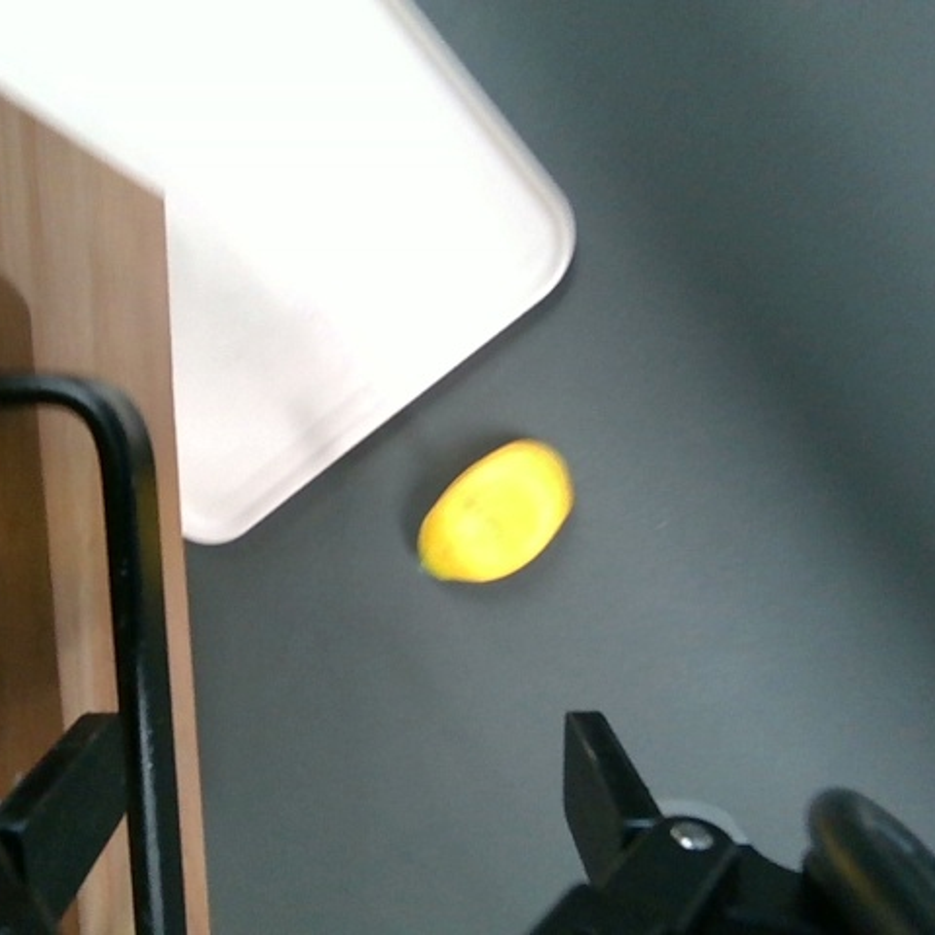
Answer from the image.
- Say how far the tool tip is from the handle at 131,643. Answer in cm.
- 4.6 cm
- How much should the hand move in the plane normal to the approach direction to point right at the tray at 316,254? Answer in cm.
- left 2.8 cm; up 13.5 cm
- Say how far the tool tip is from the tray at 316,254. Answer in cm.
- 30.1 cm
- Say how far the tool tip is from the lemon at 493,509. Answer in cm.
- 22.4 cm
